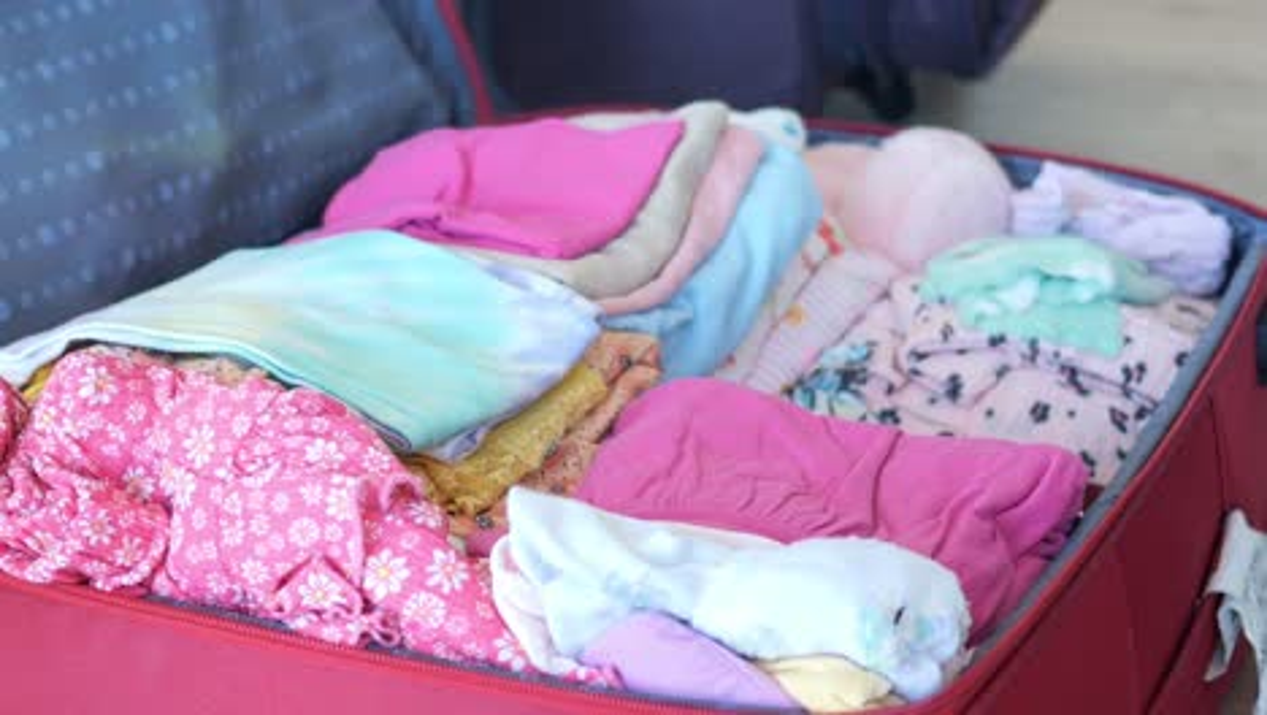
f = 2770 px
(1) What's the camera depth reading for the surface at (1, 377) in centimeters? A rough figure will do. Don't use digits.
Solution: One hundred thirty-one centimetres
(2) What depth would a depth sensor at the camera report for the mint green garment at (1043, 288) in centimeters? A rough figure will do. Don't use digits.
Solution: One hundred fifty-seven centimetres
(3) Which has the lower depth value, the light blue garment at (740, 591) or the surface at (480, 1)?
Solution: The light blue garment at (740, 591)
(4) Seen from the camera, which is farther off, the surface at (951, 323) or the surface at (881, 610)?
Solution: The surface at (951, 323)
